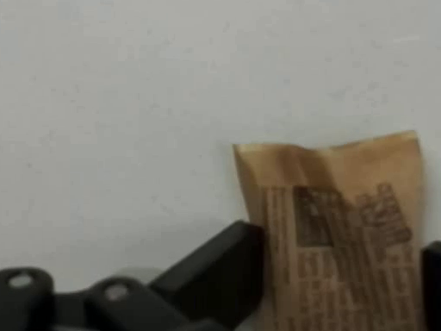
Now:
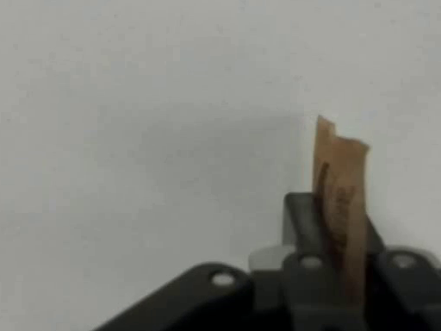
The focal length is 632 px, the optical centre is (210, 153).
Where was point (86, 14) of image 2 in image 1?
[115, 35]
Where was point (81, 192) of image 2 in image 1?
[119, 249]
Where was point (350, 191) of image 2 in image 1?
moved
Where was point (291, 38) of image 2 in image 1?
[363, 40]
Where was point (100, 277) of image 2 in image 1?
out of view
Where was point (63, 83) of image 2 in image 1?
[92, 119]
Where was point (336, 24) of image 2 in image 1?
[418, 19]
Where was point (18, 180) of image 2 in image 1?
[45, 239]
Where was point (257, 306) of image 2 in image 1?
on the gripper
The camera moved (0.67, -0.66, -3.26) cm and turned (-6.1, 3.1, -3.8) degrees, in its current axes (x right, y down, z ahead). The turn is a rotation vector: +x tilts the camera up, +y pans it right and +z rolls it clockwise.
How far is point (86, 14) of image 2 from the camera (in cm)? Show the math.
In image 1: (115, 35)
Lens distortion: small
Without the rotation = (115, 35) rotated by (6.1, -3.1, 3.8) degrees = (87, -45)
Disparity in y = -45 - 14 = -59 px
Pixels from centre = -45 - 153 = -198 px
Depth = (focal length * move down - pixels from centre * move ahead) / disparity = (632 * (-0.66) - (-198) * (-3.26)) / (-59) = (-417.12 - 645.48) / (-59) = -1062.6 / (-59) = 18.0 cm
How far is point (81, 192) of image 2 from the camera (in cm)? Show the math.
In image 1: (119, 249)
Lens distortion: small
Without the rotation = (119, 249) rotated by (6.1, -3.1, 3.8) degrees = (81, 174)
Disparity in y = 174 - 192 = -18 px
Pixels from centre = 174 - 153 = 21 px
Depth = (focal length * move down - pixels from centre * move ahead) / disparity = (632 * (-0.66) - 21 * (-3.26)) / (-18) = (-417.12 - (-68.46)) / (-18) = -348.66 / (-18) = 19.4 cm
